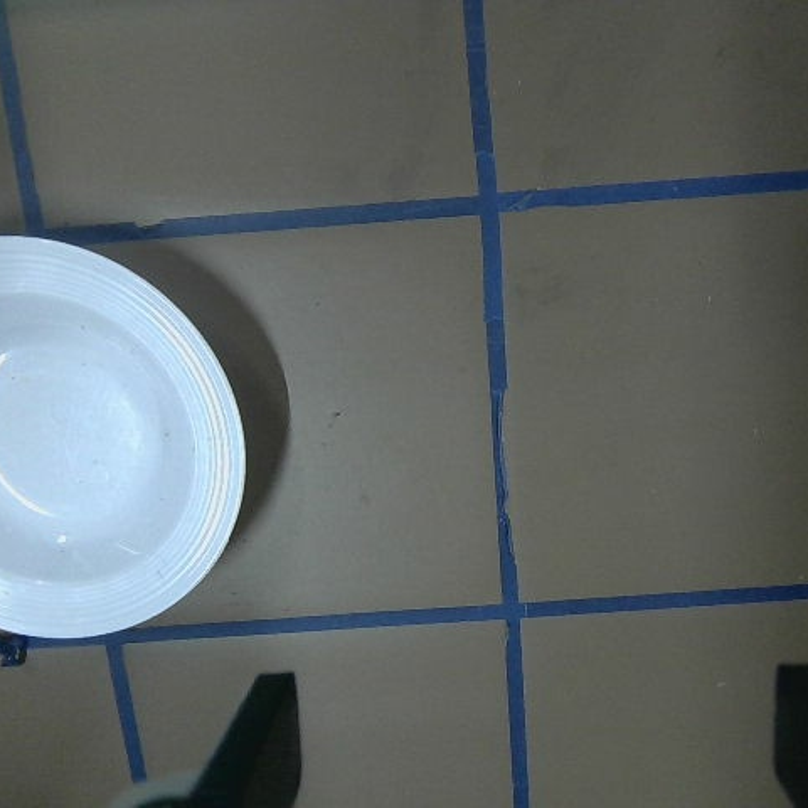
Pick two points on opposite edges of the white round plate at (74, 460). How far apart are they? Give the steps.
True size: about 21.7 cm
Edges: (88, 251), (88, 637)
Size in the image = 637 - 251 = 386 px
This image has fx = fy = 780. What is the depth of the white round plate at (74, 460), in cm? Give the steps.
Distance from the camera = focal length * true size / size in the image = 780 * 21.7 / 386 = 43.8 cm
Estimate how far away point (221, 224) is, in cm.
41.8
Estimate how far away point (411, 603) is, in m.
0.469
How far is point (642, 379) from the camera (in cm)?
43.8
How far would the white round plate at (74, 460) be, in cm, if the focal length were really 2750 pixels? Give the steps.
Distance from the camera = focal length * true size / size in the image = 2750 * 21.7 / 386 = 154.6 cm
